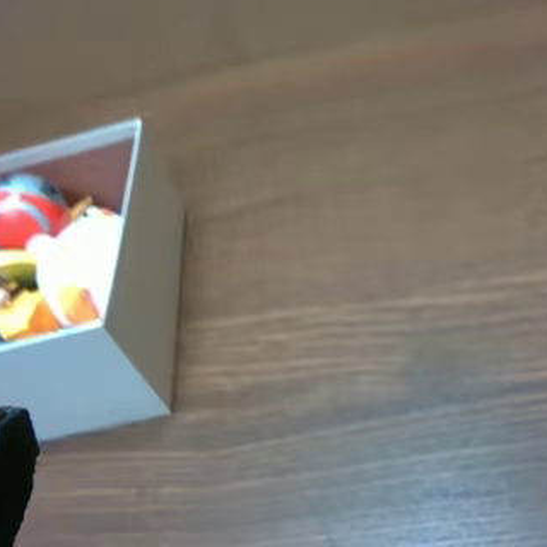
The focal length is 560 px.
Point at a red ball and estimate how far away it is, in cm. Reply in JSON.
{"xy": [24, 204], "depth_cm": 37.7}
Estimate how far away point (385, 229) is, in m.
0.40
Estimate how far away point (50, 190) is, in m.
0.39
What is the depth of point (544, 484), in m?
0.26
